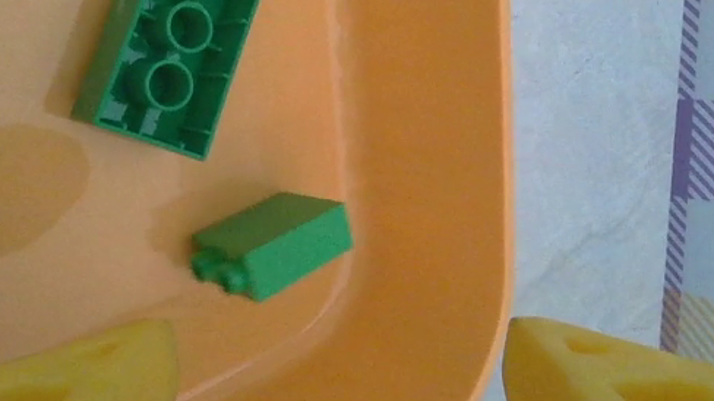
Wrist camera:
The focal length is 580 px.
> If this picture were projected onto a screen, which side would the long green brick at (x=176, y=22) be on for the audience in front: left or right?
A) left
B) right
A)
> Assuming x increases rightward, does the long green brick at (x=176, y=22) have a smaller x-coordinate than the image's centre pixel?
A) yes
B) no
A)
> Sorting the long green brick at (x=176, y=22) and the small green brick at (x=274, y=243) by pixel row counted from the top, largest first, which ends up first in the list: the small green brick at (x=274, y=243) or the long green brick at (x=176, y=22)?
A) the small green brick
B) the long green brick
A)
